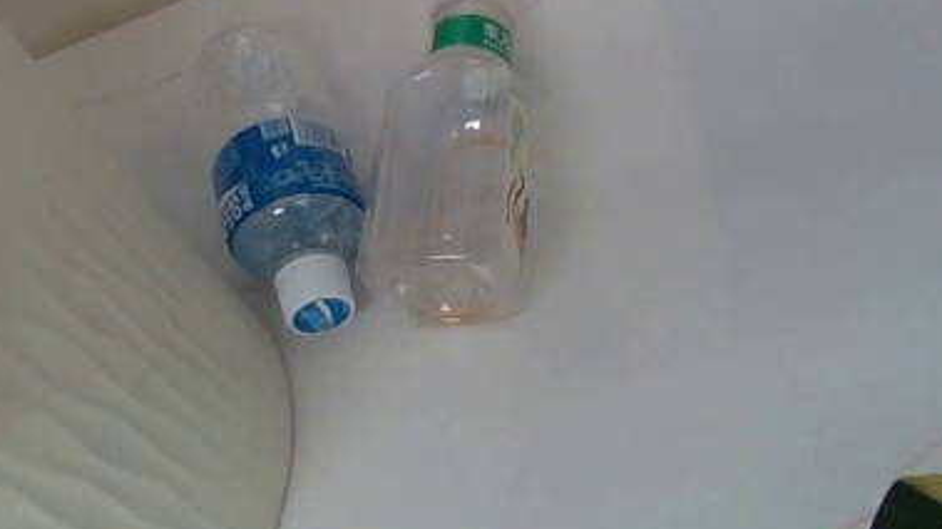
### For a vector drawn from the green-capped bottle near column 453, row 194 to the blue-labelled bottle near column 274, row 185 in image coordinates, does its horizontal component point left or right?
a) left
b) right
a

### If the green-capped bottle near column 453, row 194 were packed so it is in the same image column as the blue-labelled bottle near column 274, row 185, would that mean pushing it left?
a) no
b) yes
b

